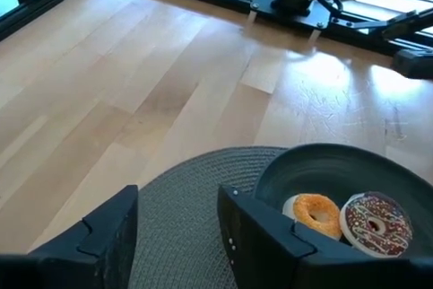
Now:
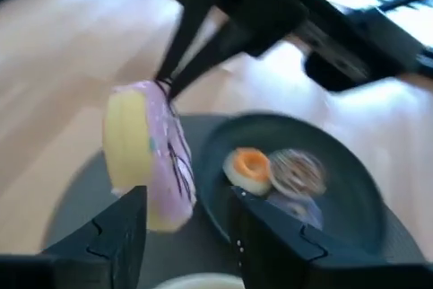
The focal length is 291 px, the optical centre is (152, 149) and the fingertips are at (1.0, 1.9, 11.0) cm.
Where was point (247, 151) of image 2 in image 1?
[311, 196]
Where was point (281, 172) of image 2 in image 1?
[356, 222]
